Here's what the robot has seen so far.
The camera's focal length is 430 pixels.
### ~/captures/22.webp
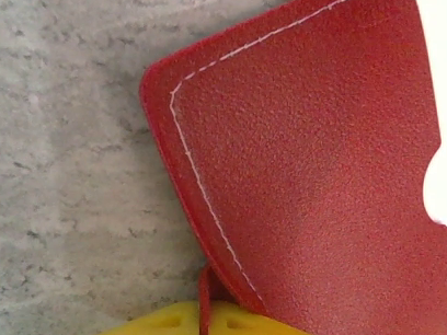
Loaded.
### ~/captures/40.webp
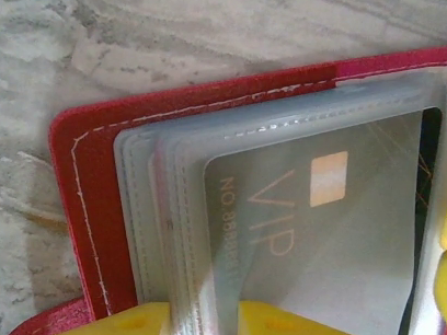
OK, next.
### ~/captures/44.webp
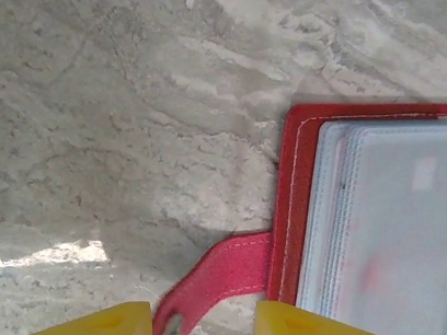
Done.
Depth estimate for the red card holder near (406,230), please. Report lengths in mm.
approximately 146 millimeters
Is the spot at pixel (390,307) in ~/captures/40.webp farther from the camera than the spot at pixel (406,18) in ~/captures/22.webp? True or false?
true
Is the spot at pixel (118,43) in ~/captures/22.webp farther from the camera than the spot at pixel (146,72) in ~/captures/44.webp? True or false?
false
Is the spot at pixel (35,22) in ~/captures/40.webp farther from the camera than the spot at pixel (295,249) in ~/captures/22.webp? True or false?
false
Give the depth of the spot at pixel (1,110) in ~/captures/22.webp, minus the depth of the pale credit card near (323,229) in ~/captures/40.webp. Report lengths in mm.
-26 millimeters
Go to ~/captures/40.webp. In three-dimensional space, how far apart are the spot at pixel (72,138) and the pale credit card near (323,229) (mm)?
approximately 55 millimeters
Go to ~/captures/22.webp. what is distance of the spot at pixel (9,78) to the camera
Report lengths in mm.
approximately 67 millimeters
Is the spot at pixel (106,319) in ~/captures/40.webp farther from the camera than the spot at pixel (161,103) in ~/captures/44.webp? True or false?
false
